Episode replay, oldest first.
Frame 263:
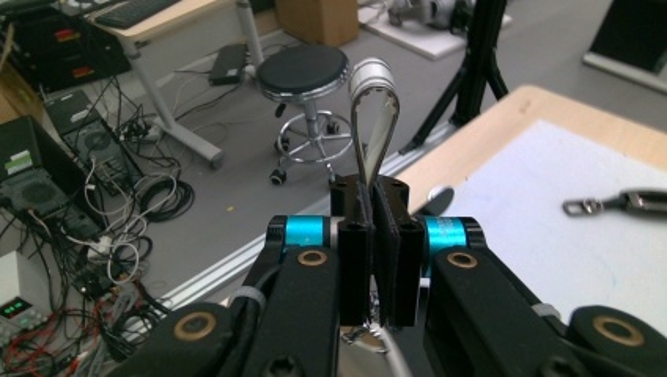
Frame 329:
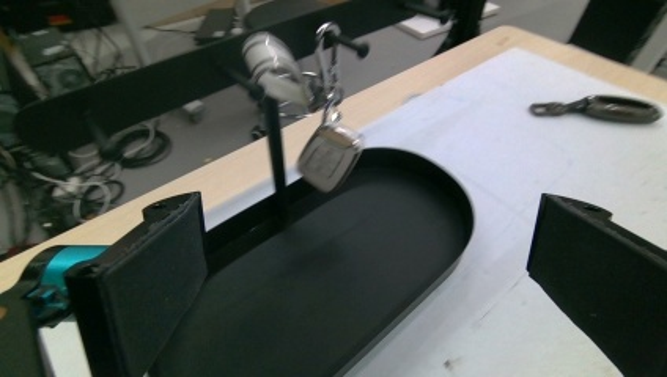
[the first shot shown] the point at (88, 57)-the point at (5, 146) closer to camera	the point at (5, 146)
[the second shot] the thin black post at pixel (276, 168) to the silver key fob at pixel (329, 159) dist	0.05 m
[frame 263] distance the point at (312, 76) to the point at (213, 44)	1.53 m
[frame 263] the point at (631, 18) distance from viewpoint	1.56 m
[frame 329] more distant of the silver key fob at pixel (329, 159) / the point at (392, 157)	the point at (392, 157)
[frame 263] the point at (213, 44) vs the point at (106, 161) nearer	the point at (106, 161)
